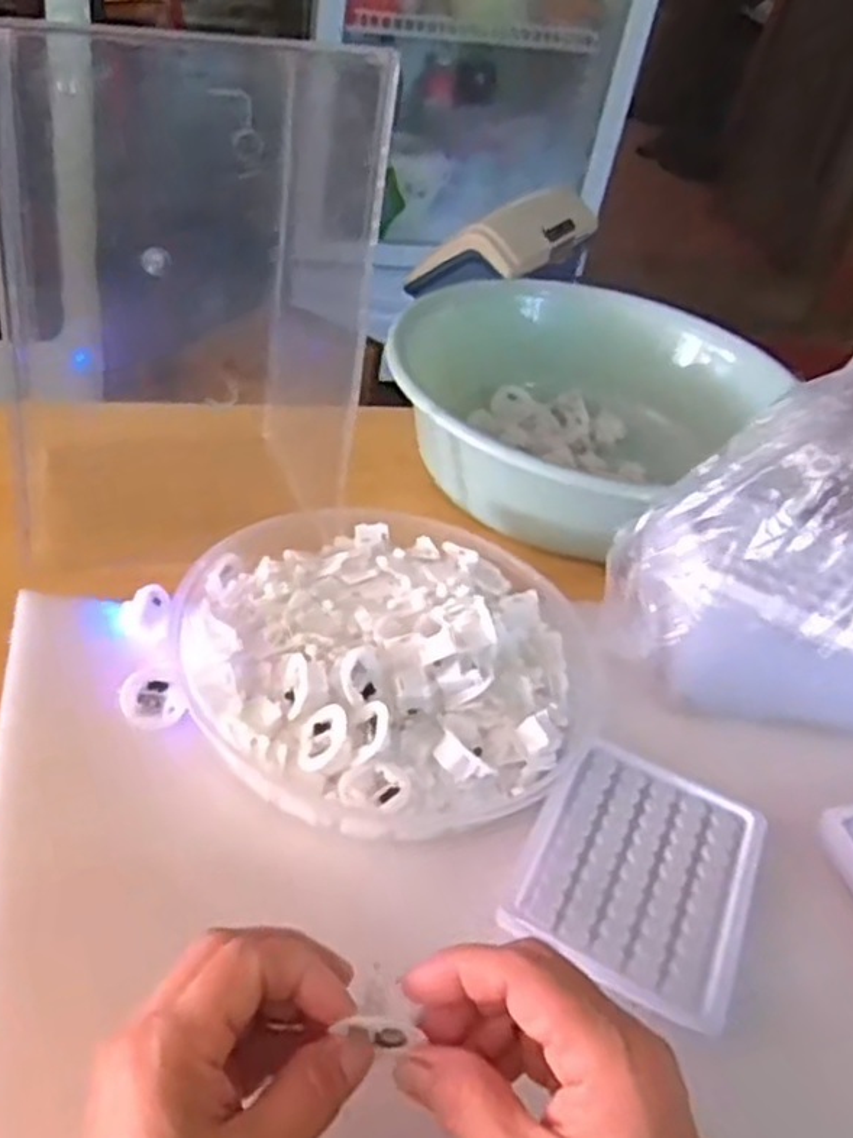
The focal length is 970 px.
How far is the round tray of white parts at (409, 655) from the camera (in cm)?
52.6
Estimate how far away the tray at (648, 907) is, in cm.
44.7
